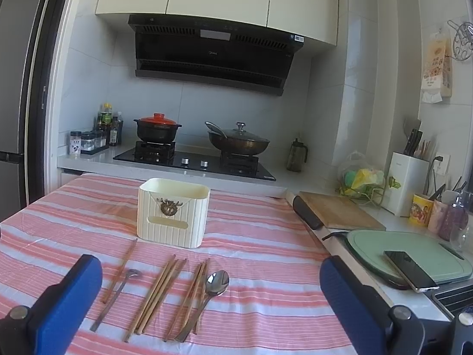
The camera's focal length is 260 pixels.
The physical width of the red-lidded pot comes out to 20.1cm.
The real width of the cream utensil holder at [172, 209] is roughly 16.0cm.
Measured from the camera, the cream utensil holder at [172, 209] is 58.7cm away.
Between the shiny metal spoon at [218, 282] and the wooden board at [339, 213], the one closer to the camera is the shiny metal spoon.
